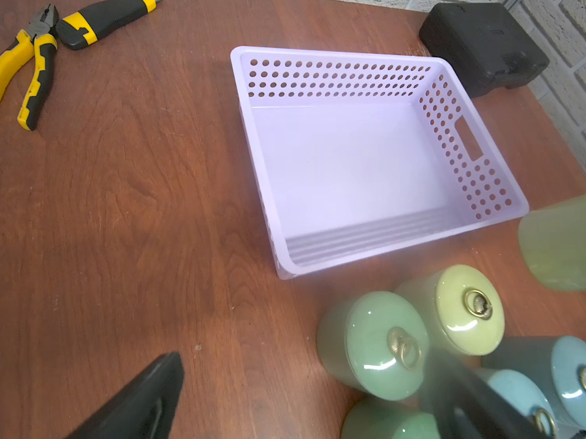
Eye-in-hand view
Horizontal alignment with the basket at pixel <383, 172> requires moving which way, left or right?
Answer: right
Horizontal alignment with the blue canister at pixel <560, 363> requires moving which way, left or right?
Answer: right
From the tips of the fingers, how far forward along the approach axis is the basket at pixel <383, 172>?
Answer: The basket at pixel <383, 172> is 31.2 centimetres ahead.
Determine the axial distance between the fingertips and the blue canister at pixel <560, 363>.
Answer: About 10.2 centimetres.
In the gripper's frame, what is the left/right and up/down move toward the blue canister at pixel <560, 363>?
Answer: It's 24.7 centimetres to the right and 15.2 centimetres down.
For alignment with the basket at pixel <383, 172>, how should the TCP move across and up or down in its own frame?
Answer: In the tool frame, pointing the fingers straight at the basket at pixel <383, 172> calls for a shift of 11.5 centimetres to the right and 4.4 centimetres down.
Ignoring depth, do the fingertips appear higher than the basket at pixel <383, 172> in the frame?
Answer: No.
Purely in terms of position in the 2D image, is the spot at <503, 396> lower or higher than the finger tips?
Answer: In the 2D image, the spot at <503, 396> appears lower than the finger tips.
